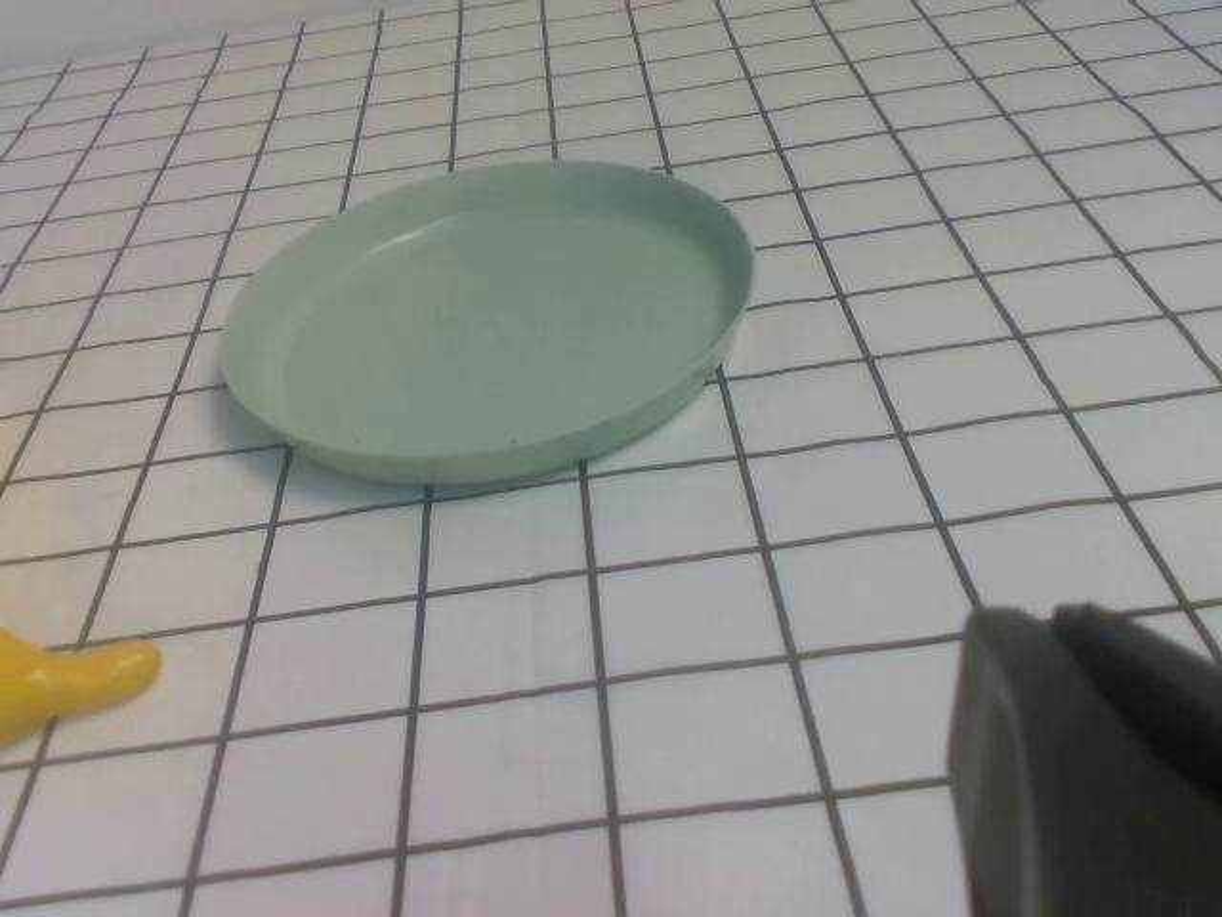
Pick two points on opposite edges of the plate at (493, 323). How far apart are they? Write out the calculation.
True size ≈ 18.5 cm
Edge pixels: (223, 360), (749, 288)
Apparent size = √((749 - 223)² + (360 - 288)²) = 531 px
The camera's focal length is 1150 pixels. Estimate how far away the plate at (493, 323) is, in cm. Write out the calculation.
Depth = focal length · true size / apparent size = 1150 · 18.5 / 531 = 40.1 cm
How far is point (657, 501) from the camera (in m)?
0.35
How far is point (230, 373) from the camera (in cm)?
40.0
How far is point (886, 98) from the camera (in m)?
0.53
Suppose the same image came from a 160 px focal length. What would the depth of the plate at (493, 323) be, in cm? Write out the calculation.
Depth = focal length · true size / apparent size = 160 · 18.5 / 531 = 5.6 cm
